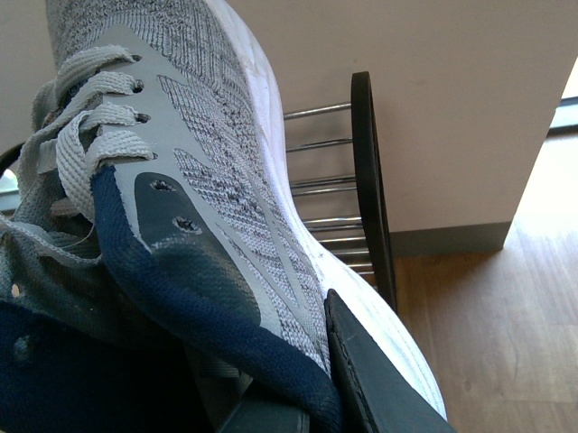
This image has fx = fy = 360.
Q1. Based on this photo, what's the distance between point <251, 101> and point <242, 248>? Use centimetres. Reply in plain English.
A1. The distance from point <251, 101> to point <242, 248> is 7.3 centimetres.

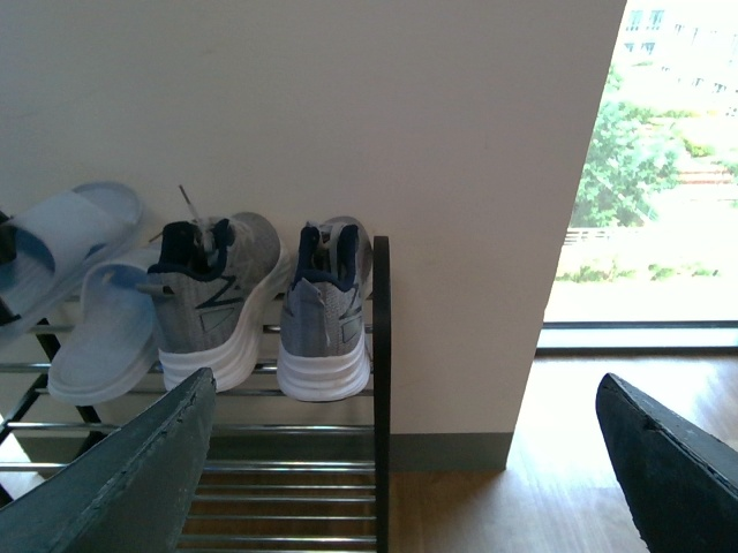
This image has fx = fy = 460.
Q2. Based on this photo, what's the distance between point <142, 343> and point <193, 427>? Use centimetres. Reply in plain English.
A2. The distance from point <142, 343> to point <193, 427> is 37.0 centimetres.

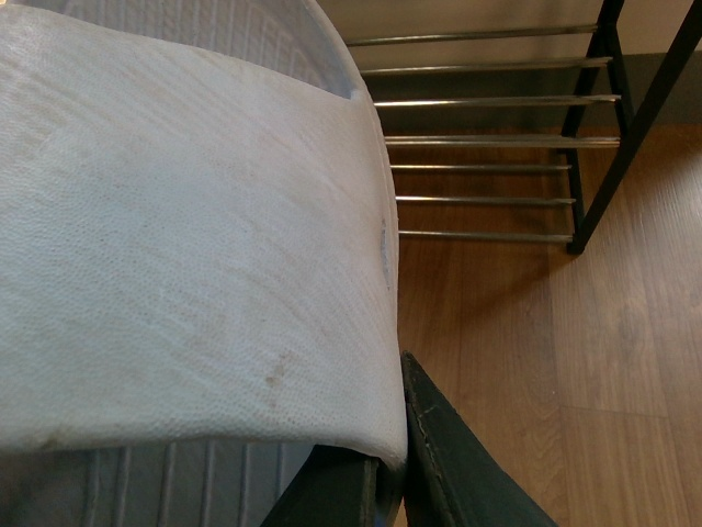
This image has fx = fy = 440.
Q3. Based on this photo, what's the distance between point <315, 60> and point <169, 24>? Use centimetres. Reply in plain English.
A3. The distance from point <315, 60> to point <169, 24> is 3.6 centimetres.

